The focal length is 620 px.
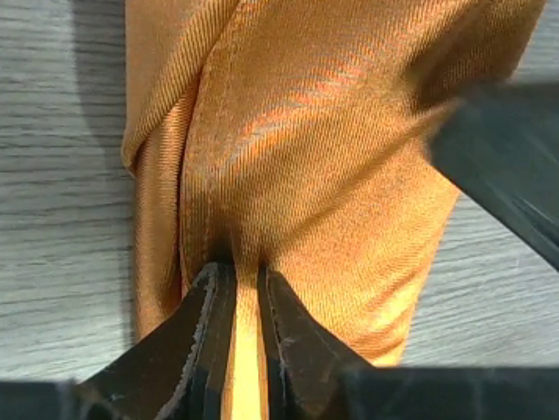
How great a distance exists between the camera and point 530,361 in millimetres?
279

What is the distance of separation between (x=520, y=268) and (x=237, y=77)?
15.4 centimetres

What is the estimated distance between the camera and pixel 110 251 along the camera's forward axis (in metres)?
0.138

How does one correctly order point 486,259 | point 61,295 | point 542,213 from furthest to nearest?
point 486,259 → point 61,295 → point 542,213

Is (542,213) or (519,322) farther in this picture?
(519,322)

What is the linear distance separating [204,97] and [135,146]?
0.018m

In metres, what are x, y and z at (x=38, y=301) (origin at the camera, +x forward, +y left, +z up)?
(0.134, 0.054, -0.020)

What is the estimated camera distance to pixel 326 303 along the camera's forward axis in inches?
6.76

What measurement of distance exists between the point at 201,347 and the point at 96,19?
0.063 meters

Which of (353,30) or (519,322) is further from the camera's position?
(519,322)

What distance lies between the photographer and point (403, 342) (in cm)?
20.0

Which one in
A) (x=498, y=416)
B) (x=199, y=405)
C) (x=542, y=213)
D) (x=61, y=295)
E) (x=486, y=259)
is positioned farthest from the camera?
(x=486, y=259)

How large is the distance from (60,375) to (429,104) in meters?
0.113

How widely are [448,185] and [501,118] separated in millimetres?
75

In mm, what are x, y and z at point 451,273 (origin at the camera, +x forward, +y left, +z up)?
(213, -59, -22)

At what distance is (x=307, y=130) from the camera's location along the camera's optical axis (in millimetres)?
139

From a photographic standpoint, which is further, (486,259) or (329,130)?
(486,259)

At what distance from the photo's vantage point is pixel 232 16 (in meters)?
0.122

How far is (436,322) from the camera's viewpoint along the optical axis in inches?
8.75

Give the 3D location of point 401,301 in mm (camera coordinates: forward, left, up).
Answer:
(188, -37, -28)

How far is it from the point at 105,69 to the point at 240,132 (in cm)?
3.1

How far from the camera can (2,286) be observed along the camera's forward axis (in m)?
0.128

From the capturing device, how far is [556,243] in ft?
0.348
